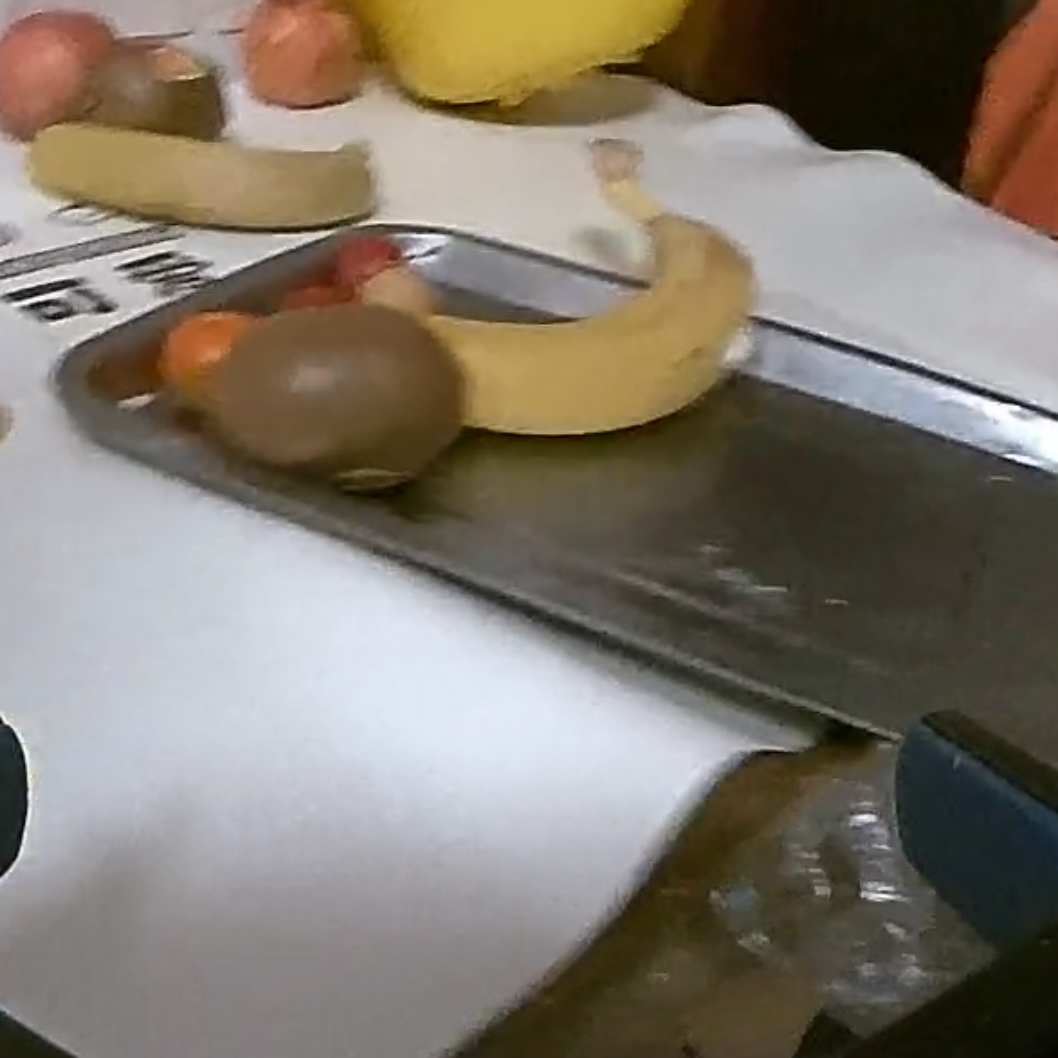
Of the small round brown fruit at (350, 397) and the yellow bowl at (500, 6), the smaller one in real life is the small round brown fruit.
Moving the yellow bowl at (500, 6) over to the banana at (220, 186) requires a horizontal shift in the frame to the left.
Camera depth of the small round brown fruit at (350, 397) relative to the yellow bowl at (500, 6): closer.
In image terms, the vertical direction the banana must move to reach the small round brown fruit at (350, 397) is down.
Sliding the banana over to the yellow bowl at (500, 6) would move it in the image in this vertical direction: up.
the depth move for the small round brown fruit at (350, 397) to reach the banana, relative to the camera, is farther
